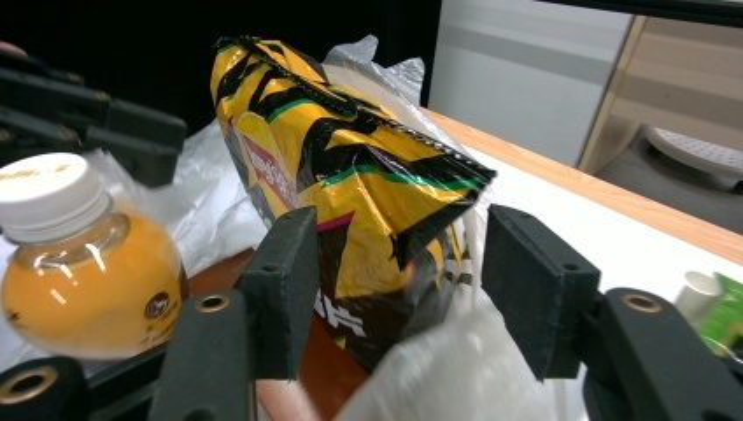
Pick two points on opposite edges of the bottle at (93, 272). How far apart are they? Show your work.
Actual size ≈ 7.1 cm
Edge pixels: (91, 170), (96, 359)
Apparent size = √((96 - 91)² + (359 - 170)²) = 189 px
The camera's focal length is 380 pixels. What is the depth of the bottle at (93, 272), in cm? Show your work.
Distance from the camera = focal length · actual size / apparent size = 380 · 7.1 / 189 = 14.3 cm
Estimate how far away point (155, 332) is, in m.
0.15
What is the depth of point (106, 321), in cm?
13.5
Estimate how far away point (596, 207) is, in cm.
38.0
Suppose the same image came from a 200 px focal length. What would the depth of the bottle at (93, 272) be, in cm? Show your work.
Distance from the camera = focal length · actual size / apparent size = 200 · 7.1 / 189 = 7.5 cm
